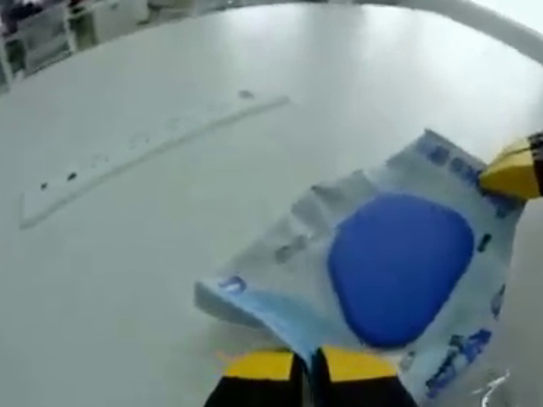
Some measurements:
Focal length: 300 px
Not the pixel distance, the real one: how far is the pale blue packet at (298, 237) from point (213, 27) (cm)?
61
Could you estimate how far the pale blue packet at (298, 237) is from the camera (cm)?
15
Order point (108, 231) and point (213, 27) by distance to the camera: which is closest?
point (108, 231)
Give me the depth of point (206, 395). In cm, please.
11
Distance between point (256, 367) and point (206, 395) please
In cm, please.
5
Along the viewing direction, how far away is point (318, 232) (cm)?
16
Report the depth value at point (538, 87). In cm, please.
54
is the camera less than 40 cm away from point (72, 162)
yes
